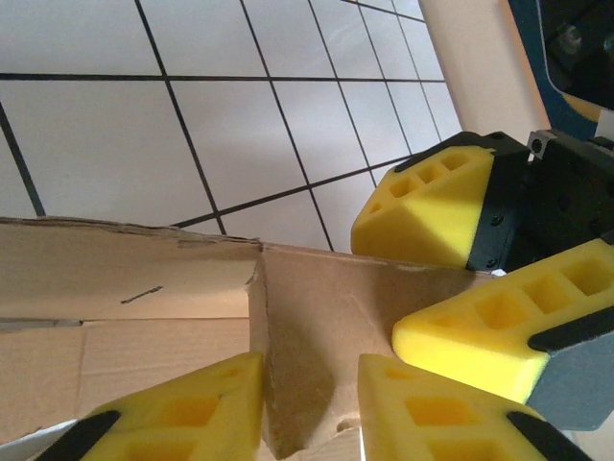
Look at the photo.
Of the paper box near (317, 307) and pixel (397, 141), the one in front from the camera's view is the paper box near (317, 307).
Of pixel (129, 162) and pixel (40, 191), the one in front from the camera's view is pixel (40, 191).
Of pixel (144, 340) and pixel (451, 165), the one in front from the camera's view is pixel (451, 165).
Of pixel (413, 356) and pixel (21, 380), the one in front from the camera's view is pixel (413, 356).
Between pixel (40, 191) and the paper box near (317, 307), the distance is 17.3 cm.
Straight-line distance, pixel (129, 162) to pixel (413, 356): 19.9 cm.
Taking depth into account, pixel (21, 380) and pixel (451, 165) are 21.4 cm apart.
